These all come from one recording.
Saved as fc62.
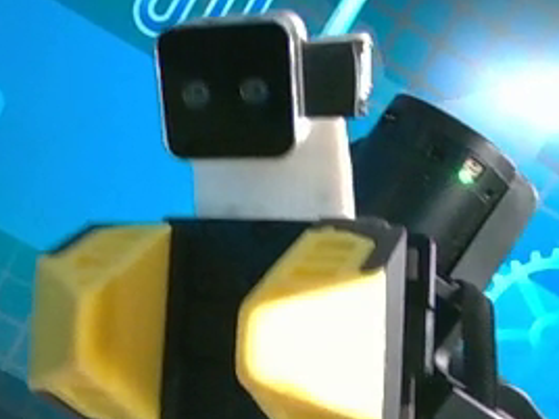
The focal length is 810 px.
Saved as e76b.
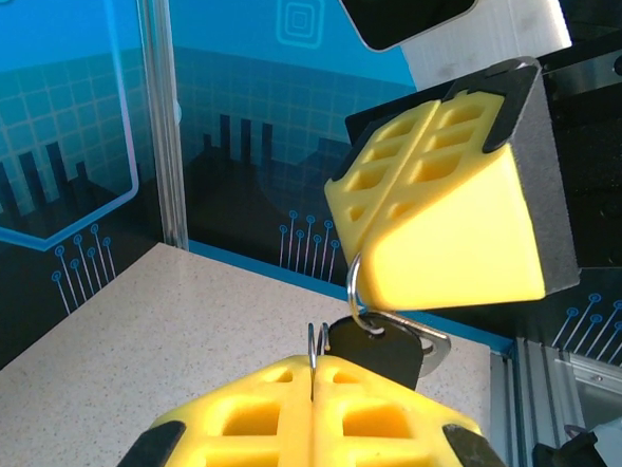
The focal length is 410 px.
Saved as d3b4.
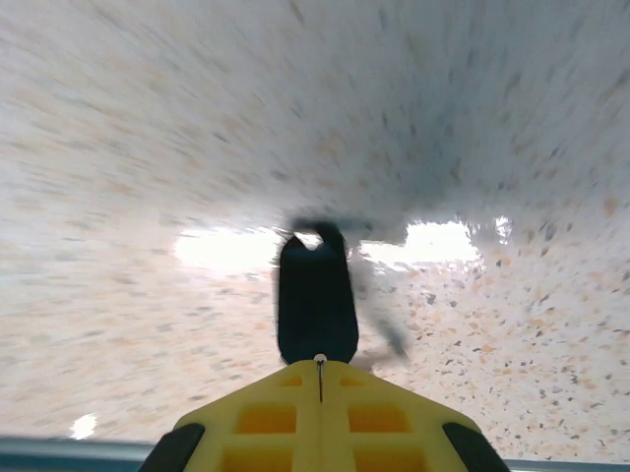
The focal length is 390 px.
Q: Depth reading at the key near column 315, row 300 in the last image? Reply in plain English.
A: That's 12.5 centimeters.
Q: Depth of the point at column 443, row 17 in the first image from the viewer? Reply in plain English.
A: It's 68.5 centimeters away.
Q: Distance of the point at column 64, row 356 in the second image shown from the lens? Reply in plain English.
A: Looks like 63.5 centimeters.
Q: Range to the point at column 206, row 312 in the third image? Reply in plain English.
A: The camera is 14.6 centimeters from the point at column 206, row 312 in the third image.
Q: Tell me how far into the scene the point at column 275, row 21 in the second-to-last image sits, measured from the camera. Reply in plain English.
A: The depth is 62.8 centimeters.
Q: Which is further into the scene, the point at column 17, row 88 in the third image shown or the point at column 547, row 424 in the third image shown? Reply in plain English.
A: The farther one is the point at column 547, row 424 in the third image shown.
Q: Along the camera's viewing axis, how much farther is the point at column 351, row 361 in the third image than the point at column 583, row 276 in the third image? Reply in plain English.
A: Close to 2.7 centimeters.
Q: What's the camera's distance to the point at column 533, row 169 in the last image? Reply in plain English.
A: Approximately 10.8 centimeters.
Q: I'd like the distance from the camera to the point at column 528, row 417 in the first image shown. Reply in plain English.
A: Maybe 34.3 centimeters.
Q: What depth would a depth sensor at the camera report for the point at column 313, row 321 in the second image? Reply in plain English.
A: 74.6 centimeters.
